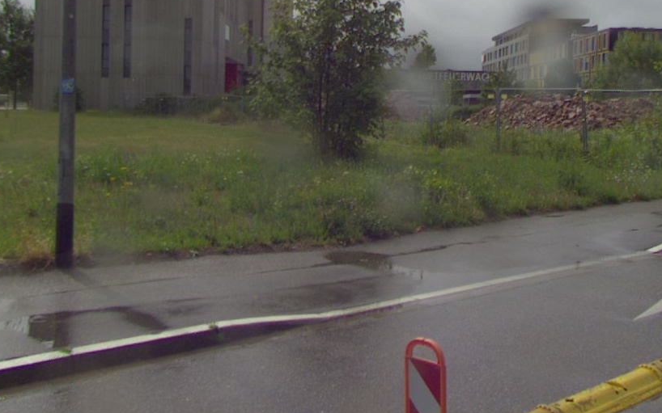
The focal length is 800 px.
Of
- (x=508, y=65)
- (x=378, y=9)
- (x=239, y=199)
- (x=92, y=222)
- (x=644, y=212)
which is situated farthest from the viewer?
(x=508, y=65)

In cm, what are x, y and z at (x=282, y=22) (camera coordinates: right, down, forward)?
(-110, -403, 1795)

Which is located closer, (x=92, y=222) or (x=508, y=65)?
(x=92, y=222)

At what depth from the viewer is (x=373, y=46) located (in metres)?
18.4

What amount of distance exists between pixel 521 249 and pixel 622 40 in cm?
7025

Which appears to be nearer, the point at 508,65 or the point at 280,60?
the point at 280,60

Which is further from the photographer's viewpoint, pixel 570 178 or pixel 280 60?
pixel 280 60

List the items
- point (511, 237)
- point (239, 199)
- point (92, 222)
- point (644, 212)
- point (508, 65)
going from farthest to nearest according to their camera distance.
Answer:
point (508, 65), point (644, 212), point (239, 199), point (511, 237), point (92, 222)

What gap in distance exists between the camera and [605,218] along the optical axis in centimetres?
1121

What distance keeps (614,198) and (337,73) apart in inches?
319

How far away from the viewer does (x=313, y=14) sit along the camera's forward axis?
19418mm

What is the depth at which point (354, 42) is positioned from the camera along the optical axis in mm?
20851

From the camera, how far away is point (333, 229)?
30.6ft

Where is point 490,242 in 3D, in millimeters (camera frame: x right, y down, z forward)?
(1815, 385, 9351)

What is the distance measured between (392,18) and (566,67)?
65788mm

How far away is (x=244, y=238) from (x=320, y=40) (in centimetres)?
1049

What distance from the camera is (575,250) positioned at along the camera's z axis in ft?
29.9

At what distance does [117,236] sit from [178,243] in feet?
1.91

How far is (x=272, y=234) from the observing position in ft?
28.6

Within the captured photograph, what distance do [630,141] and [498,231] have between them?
1019 centimetres

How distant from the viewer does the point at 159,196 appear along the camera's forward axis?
37.7 feet

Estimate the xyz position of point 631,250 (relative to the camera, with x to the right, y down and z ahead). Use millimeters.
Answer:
(3357, 458, 9222)

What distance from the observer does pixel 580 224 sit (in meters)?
10.8
